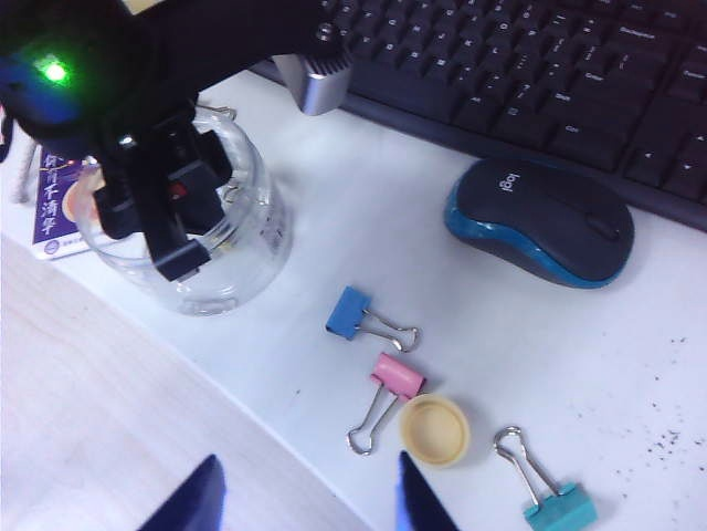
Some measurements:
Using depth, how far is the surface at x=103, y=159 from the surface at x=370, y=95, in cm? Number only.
19.2

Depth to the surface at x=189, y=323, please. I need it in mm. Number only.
295

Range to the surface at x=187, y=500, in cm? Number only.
8.1

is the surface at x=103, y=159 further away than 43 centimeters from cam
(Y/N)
N

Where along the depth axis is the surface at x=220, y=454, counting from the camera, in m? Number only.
0.315

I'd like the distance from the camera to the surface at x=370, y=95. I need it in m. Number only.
0.331

